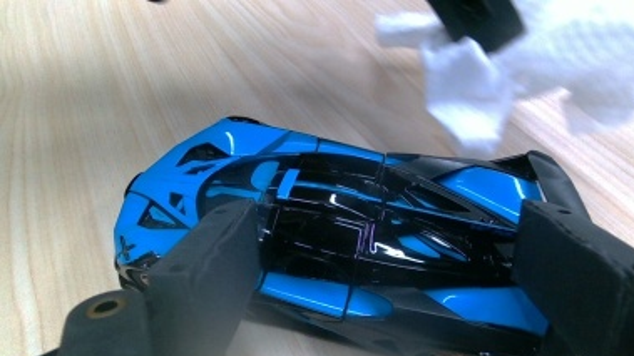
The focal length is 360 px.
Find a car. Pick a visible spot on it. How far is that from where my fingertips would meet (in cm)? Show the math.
Where the fingertips would meet: at (382, 221), depth ≈ 11.2 cm
Car: at (387, 226), depth ≈ 10.2 cm
Ahead = object depth - fingertip depth = 10.2 - 11.2 = -1.0 cm
Right of the fingertips ≈ 0.0 cm
Down from the fingertips ≈ 0.1 cm
Total distance = √(ahead² + right² + down²) = √((-1.0)² + 0.0² + 0.1²) = 1.0 cm
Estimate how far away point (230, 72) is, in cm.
20.0
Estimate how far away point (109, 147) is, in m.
0.163
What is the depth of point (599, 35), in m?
0.122
